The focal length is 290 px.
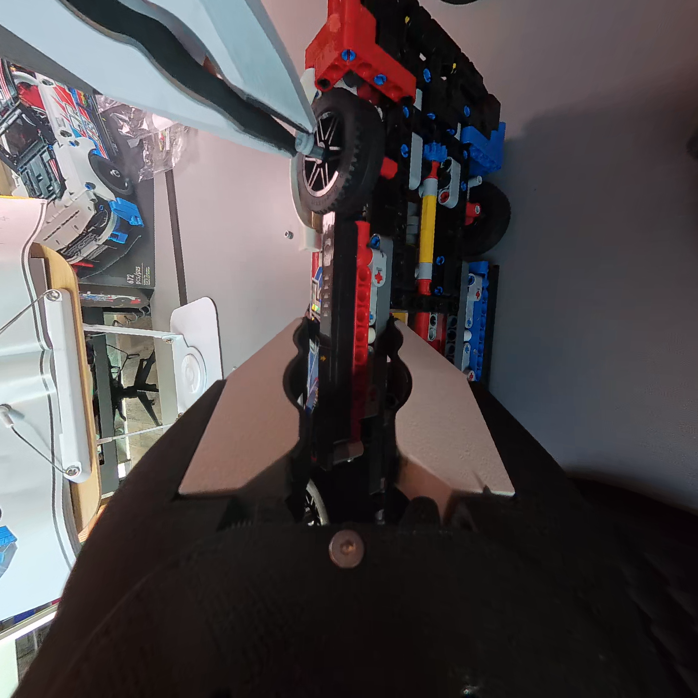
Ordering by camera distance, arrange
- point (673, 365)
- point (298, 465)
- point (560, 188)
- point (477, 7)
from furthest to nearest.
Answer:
1. point (477, 7)
2. point (560, 188)
3. point (673, 365)
4. point (298, 465)

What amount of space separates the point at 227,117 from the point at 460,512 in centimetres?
13.2

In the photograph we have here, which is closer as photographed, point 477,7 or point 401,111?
point 401,111

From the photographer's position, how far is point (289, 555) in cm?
4.9

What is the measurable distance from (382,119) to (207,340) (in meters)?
0.40

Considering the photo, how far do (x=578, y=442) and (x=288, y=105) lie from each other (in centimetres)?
21.3

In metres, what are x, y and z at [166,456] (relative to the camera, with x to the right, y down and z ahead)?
(-0.043, 0.026, 0.070)

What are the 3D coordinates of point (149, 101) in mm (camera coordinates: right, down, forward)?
(-65, -81, 96)

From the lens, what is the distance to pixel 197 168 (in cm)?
43.6

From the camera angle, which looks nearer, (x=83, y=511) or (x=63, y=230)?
(x=83, y=511)

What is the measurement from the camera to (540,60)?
6.64 inches

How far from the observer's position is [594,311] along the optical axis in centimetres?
16.0

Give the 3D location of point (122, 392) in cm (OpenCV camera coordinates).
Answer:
(-165.4, 32.0, 214.1)

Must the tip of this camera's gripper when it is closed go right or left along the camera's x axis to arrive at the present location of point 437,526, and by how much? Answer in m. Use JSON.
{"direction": "right", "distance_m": 0.017}

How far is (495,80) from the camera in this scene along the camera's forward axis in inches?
7.22

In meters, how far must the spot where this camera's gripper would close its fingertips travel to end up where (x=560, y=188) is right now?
0.14

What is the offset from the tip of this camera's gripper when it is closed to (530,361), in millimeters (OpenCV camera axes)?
(112, 22, 28)

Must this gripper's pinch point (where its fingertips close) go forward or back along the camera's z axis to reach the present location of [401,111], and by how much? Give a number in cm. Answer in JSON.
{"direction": "back", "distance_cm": 3.3}

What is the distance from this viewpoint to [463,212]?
15.5 cm

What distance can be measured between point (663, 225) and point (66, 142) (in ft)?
2.33

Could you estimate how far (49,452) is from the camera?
11.87 inches

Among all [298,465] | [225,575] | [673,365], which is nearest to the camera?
[225,575]

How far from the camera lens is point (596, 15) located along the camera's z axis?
152 millimetres

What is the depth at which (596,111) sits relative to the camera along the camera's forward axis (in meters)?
0.15

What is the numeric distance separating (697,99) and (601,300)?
94 millimetres

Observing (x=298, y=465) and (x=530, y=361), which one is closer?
(x=298, y=465)

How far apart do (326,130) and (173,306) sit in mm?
514
